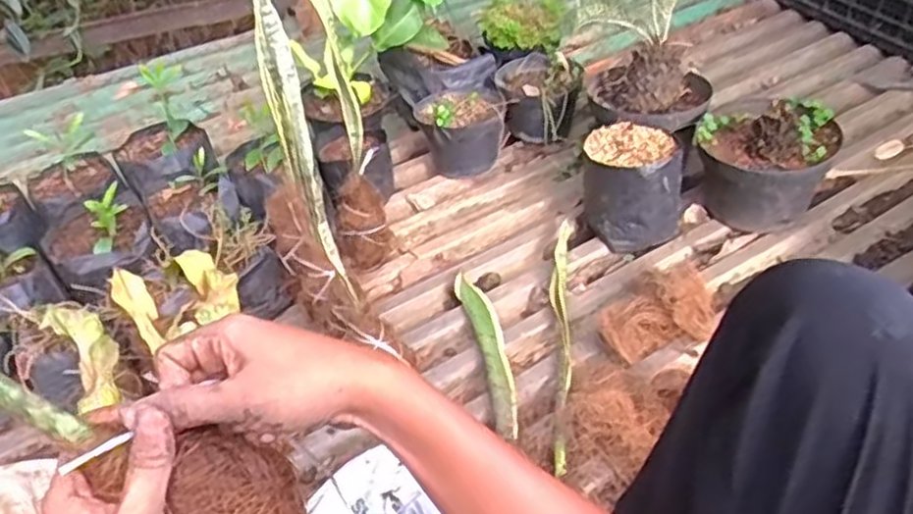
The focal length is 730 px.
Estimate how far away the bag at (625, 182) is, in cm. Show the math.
Opposite edges: (628, 121), (628, 253)
Actual size ≈ 22.1 cm
Size in pixels = 253 - 121 = 132 px
Depth = focal length · actual size / size in pixels = 730 · 22.1 / 132 = 122.2 cm
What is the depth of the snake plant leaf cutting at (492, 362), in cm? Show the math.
Opposite edges: (462, 273), (514, 440)
Actual size ≈ 25.6 cm
Size in pixels = √((514 - 462)² + (440 - 273)²) = 175 px
Depth = focal length · actual size / size in pixels = 730 · 25.6 / 175 = 106.8 cm
